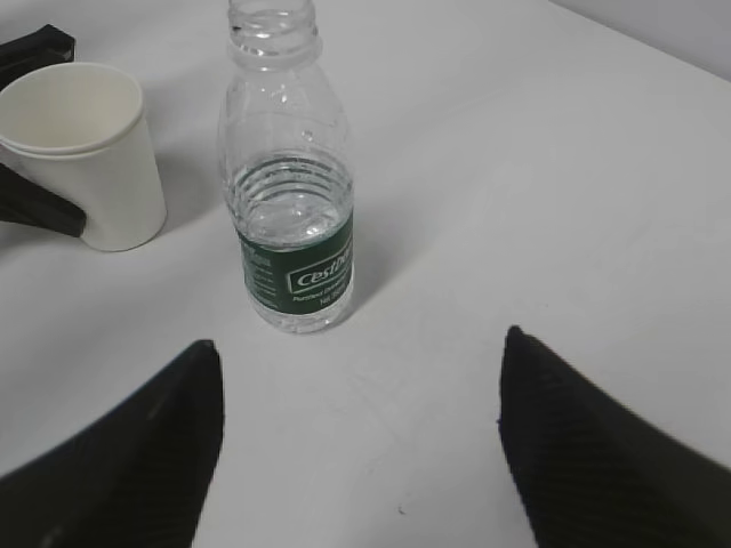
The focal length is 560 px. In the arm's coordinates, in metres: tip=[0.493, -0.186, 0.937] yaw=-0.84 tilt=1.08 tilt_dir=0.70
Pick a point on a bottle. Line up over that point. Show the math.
Bottle: pixel (282, 126)
Going straight down, the gripper lands at: (336, 531)
Offset right in the image ≈ -0.026 m
Offset up in the image ≈ 0.116 m
Image right, in the arm's axes = (cos(yaw), sin(yaw)) = (cos(-0.84), sin(-0.84)) = (0.667, -0.745)
Image up, in the arm's axes = (-sin(yaw), cos(yaw)) = (0.745, 0.667)
Move = offset right × image right + offset up × image up = -0.026 × (0.667, -0.745) + 0.116 × (0.745, 0.667) = (0.069, 0.097) m
New position = tip + move = (0.493, -0.186) + (0.069, 0.097) = (0.562, -0.089) m
Distance to move = √(0.069² + 0.097²) = 0.119 m
Already lined up (within 0.02 m)? 0.119 ≥ 0.02, so no
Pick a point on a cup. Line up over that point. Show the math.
Cup: pixel (72, 119)
Going straight down, the gripper lands at: (336, 531)
Offset right in the image ≈ -0.148 m
Offset up in the image ≈ 0.196 m
Image right, in the arm's axes = (cos(yaw), sin(yaw)) = (cos(-0.84), sin(-0.84)) = (0.667, -0.745)
Image up, in the arm's axes = (-sin(yaw), cos(yaw)) = (0.745, 0.667)
Move = offset right × image right + offset up × image up = -0.148 × (0.667, -0.745) + 0.196 × (0.745, 0.667) = (0.047, 0.241) m
New position = tip + move = (0.493, -0.186) + (0.047, 0.241) = (0.540, 0.055) m
Distance to move = √(0.047² + 0.241²) = 0.246 m
Already lined up (within 0.02 m)? 0.246 ≥ 0.02, so no
